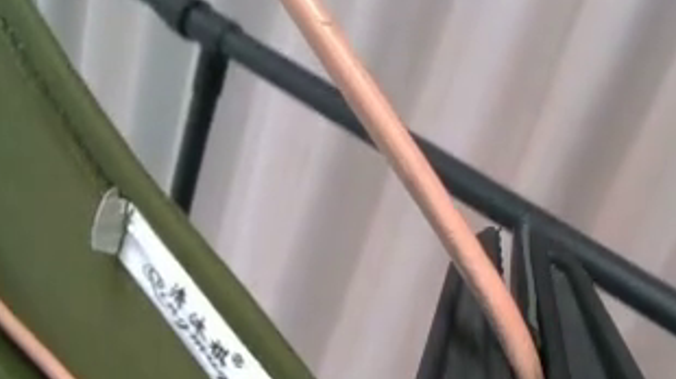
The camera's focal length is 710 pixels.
### How far off is the point at x=347, y=177 from whoever took this picture?
approx. 1.36 metres

### Determine the additional camera distance of the point at x=149, y=55 over the point at x=454, y=42.
approx. 0.46 metres

### Which object lies further away from the lens, the point at x=576, y=175 or the point at x=417, y=27?
the point at x=417, y=27

### Between the point at x=347, y=177 and the point at x=417, y=27, what's the distance?
approx. 0.30 metres

### Which is further off, the point at x=474, y=72 or the point at x=648, y=212?
the point at x=474, y=72

